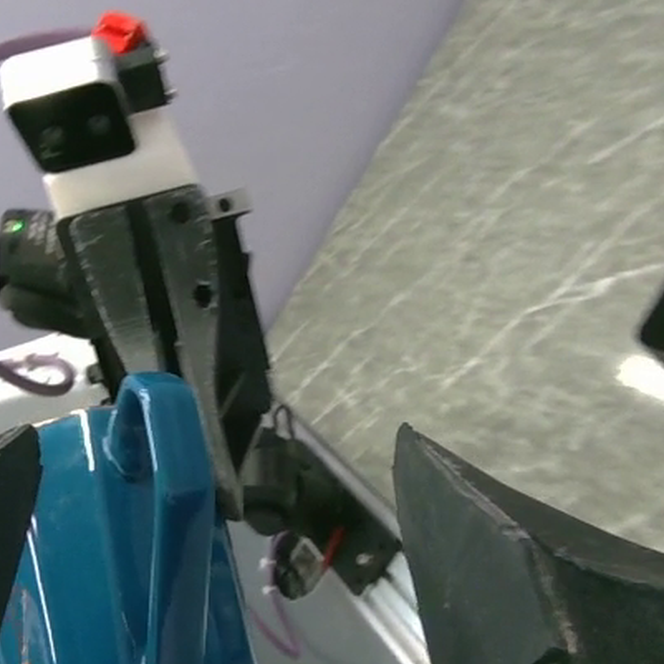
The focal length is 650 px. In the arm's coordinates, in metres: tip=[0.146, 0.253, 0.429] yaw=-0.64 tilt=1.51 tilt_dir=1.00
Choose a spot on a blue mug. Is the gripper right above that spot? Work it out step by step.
Blue mug: at (121, 663)
Going straight down, the gripper lands: right of the image
Offset right in the image ≈ -0.055 m
Offset up in the image ≈ -0.038 m
Image right, in the arm's axes = (cos(yaw), sin(yaw)) = (cos(-0.64), sin(-0.64)) = (0.802, -0.597)
Image up, in the arm's axes = (-sin(yaw), cos(yaw)) = (0.597, 0.802)
Move = offset right × image right + offset up × image up = -0.055 × (0.802, -0.597) + (-0.038) × (0.597, 0.802) = (-0.067, 0.002) m
Target = tip + move = (0.146, 0.253) + (-0.067, 0.002) = (0.079, 0.255) m
Length of the move = √((-0.067)² + 0.002²) = 0.067 m
Lined up (within 0.02 m)? 0.067 ≥ 0.02, so no
